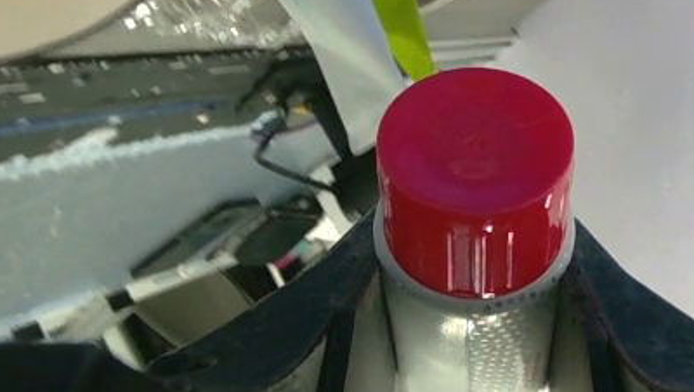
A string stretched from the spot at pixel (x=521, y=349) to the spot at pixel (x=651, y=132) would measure 75 centimeters.
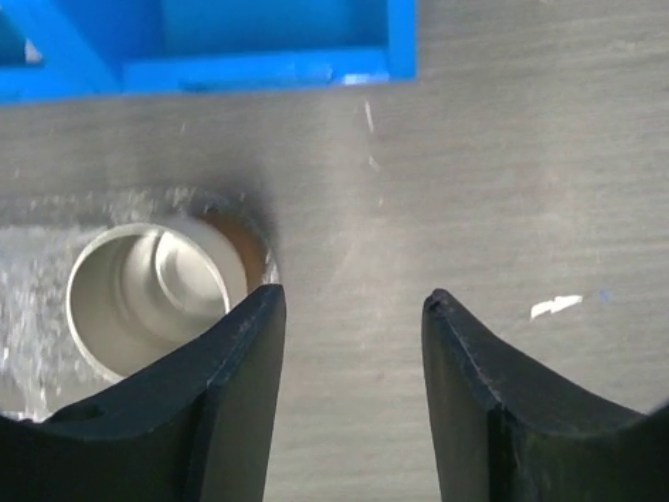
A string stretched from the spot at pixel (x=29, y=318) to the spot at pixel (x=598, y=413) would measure 38 centimeters.
